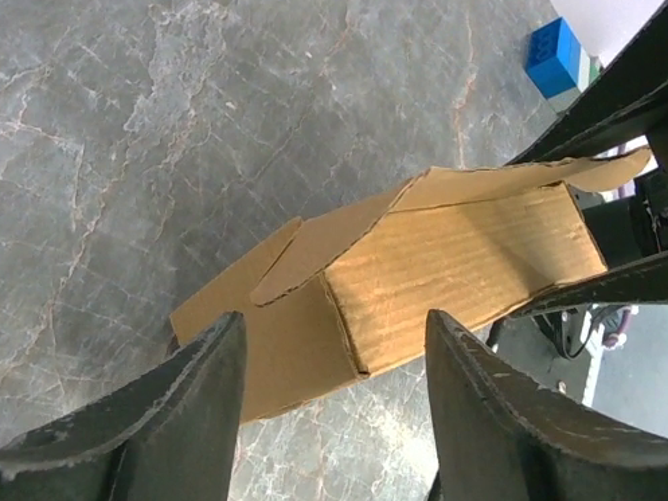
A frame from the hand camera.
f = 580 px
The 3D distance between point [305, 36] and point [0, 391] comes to 244 millimetres.
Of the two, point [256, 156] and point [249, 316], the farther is point [256, 156].
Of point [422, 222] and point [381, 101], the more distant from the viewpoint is point [381, 101].
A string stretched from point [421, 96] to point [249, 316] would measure 266 millimetres.
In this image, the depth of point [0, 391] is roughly 195 millimetres.
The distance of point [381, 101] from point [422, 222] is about 187 millimetres.
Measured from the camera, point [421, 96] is 409 millimetres away.
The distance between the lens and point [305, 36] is 339 millimetres.
